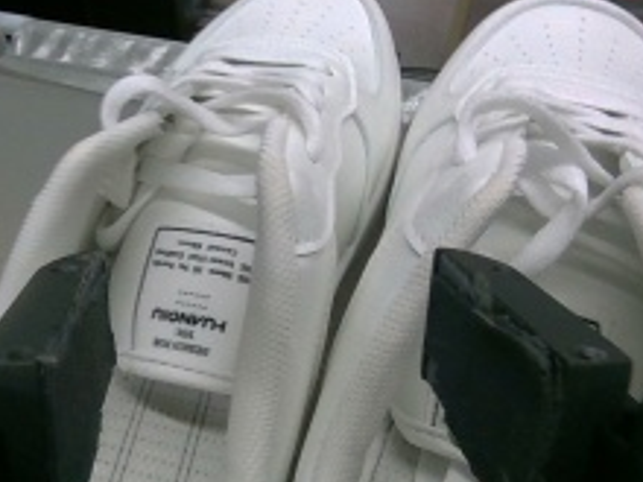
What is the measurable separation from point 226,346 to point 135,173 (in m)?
0.056

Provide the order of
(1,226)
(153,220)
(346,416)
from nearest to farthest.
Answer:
(346,416) < (153,220) < (1,226)

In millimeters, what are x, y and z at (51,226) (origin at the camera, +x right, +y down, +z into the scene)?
(-65, -4, 144)

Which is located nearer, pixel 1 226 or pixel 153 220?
pixel 153 220

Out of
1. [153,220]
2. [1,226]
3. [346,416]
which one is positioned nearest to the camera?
[346,416]

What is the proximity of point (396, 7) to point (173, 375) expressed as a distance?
170.7cm

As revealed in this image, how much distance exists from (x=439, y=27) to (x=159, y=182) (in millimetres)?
1623

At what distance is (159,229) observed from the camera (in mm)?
177

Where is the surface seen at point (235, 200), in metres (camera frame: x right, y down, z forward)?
(-0.025, -0.011, 0.177)

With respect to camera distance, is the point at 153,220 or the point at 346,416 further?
the point at 153,220

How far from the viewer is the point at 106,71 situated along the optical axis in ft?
1.018

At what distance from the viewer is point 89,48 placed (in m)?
0.319

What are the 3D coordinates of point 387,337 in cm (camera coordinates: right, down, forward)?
(1.3, 2.0, 13.5)

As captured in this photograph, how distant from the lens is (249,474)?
0.132m

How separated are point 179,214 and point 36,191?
0.125 metres

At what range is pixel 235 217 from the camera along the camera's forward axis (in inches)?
6.96

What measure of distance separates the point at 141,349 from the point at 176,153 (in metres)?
0.057

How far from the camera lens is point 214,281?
171 millimetres

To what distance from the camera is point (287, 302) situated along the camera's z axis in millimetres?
135

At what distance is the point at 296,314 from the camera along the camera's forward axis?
0.136 m

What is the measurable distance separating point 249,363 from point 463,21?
1553 millimetres

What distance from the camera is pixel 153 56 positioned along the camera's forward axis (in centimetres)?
31.2
